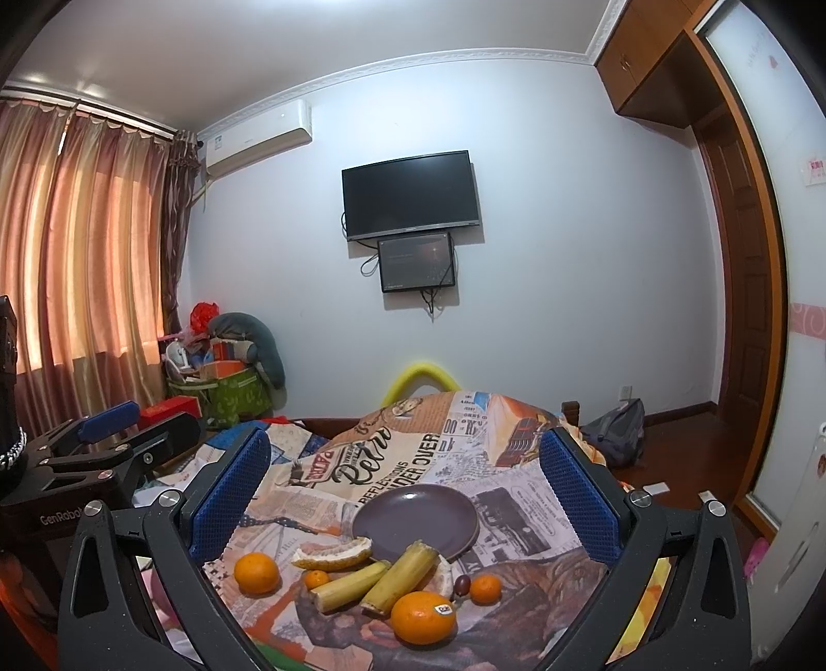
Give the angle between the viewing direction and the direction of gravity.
83 degrees
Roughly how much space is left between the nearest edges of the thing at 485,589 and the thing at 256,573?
23.7 cm
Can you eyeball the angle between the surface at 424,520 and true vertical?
80 degrees
